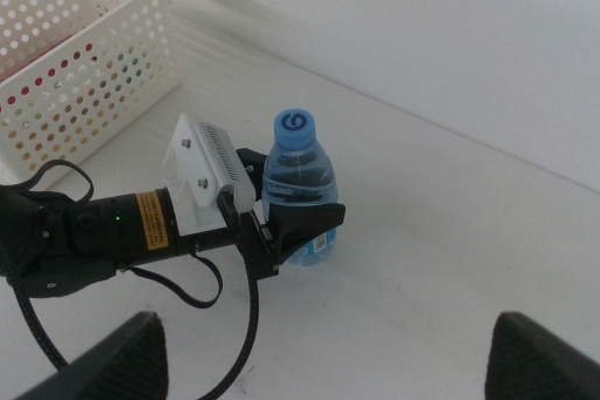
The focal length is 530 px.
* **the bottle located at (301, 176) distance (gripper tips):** 11.4 in
